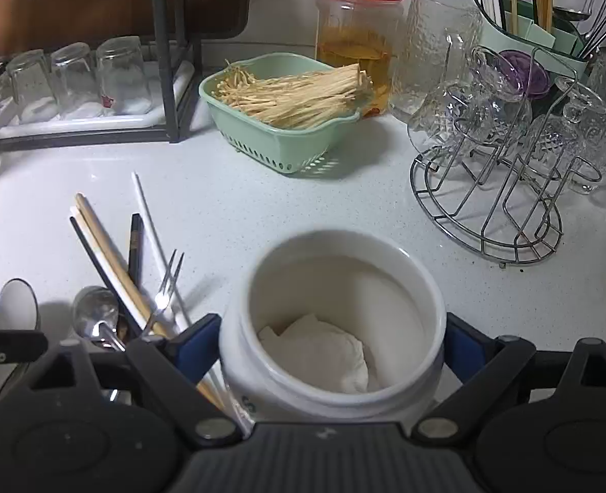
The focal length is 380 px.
Can you tell how far the surface at <303, 268> is from the camera in centimeters? Leave out the unit.
13.2
Is the surface at <385, 56> farther from the camera than the white jar at <332, 321>?
Yep
Please tell me the depth of the surface at <169, 389> as seen from the camera. Use centimeters. Leave out the unit.
6.9
For this image, determine the depth of the surface at <93, 41>. Use centimeters. Leave out the unit.
33.9
I'd like to know the distance between the surface at <460, 91> and the white jar at <332, 321>. Use centimeters. Leave out the unit.
24.9
What's the range from the camera to the surface at <436, 220> in centimeters? Leave out the unit.
31.7
